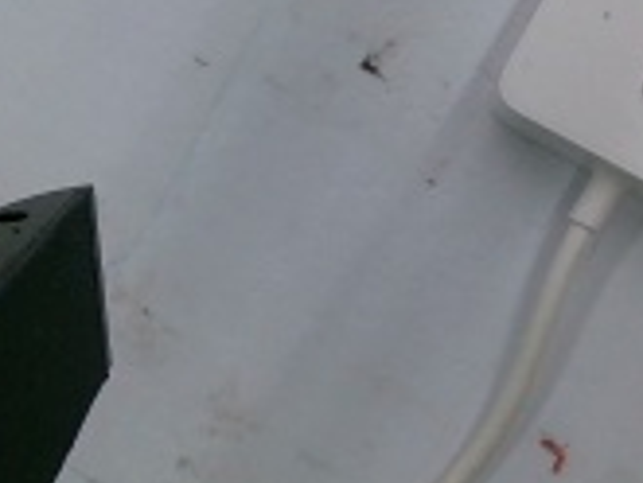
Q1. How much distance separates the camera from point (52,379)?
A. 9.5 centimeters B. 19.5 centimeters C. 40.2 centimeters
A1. A. 9.5 centimeters

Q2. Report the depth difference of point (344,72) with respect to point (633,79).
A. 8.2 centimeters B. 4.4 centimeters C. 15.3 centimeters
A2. B. 4.4 centimeters

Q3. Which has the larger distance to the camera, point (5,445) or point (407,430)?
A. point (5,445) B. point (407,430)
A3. B. point (407,430)

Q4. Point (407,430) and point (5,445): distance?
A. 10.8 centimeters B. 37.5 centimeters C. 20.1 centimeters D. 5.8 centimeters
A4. C. 20.1 centimeters

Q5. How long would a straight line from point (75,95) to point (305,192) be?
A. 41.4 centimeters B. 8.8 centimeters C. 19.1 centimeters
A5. B. 8.8 centimeters

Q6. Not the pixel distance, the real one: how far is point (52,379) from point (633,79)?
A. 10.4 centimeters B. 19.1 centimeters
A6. B. 19.1 centimeters

